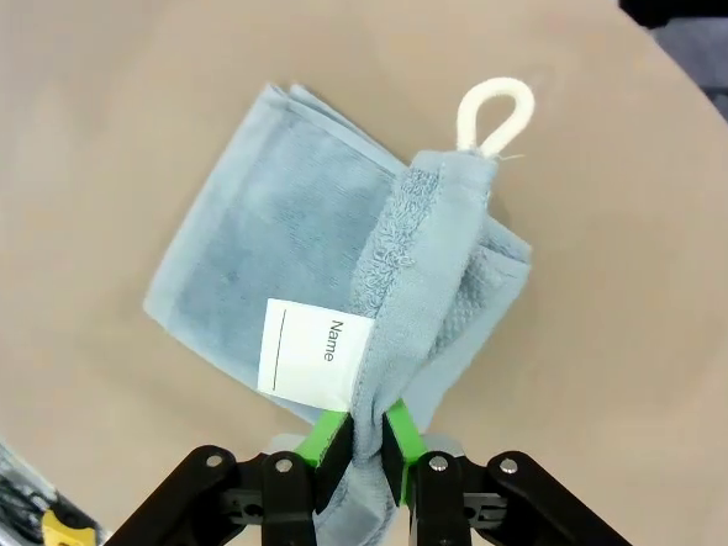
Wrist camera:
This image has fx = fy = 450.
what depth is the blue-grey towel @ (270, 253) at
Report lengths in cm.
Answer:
~26.5 centimeters.
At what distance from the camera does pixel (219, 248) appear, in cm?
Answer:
~26.6 centimeters.
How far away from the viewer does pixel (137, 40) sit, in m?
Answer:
~0.242 meters.
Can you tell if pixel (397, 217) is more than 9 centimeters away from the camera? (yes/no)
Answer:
Yes.
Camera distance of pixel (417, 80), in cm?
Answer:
~24.0 centimeters.
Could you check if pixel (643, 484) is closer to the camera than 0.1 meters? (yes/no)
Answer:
No.
